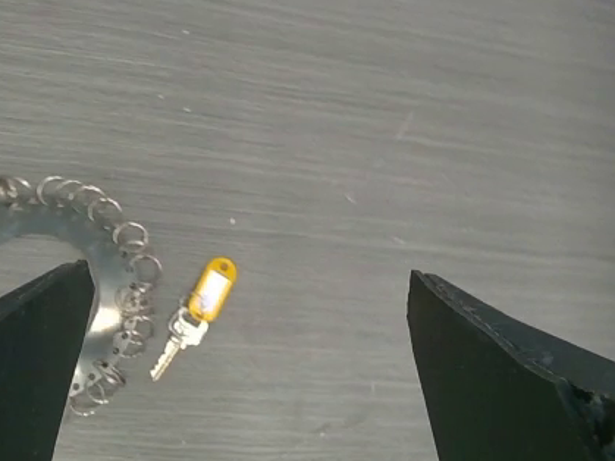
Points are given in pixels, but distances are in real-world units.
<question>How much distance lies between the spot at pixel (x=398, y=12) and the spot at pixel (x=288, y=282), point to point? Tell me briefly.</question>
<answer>I'd say 25.5 cm.</answer>
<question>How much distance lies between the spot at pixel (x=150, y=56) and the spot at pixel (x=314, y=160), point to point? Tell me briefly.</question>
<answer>I'd say 14.9 cm.</answer>
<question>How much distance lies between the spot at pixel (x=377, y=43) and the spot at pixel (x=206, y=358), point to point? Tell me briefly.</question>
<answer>I'd say 29.2 cm.</answer>
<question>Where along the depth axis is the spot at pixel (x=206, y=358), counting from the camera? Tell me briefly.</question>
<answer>Estimated at 39.8 cm.</answer>
